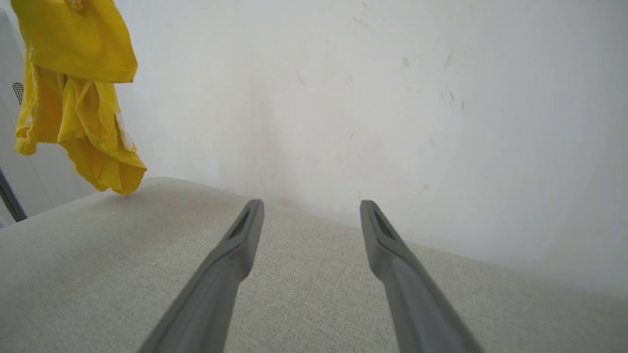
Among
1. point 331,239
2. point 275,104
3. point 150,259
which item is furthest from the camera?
point 275,104

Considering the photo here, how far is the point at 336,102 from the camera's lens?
48.3 centimetres

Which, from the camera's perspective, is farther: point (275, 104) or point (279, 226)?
point (275, 104)

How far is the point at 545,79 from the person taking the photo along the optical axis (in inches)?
12.88

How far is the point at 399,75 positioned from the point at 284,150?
29.9 cm

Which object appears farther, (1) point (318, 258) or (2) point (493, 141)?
(2) point (493, 141)

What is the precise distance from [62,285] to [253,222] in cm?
32.2

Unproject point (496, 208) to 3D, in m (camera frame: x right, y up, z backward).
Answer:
(0.325, -0.057, -0.418)

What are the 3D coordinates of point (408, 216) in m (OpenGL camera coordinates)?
(0.200, -0.085, -0.500)

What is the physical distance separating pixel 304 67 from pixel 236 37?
0.183m

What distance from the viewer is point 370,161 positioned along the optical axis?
49.5cm

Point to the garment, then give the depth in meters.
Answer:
[74, 98], 0.326 meters

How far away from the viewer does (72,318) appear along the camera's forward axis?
8.71 inches

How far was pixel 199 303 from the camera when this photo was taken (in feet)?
0.213

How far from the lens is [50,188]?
80.7 cm

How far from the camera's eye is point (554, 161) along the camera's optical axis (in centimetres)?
35.5

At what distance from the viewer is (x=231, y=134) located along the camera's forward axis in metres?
0.647

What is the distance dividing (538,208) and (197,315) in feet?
1.706
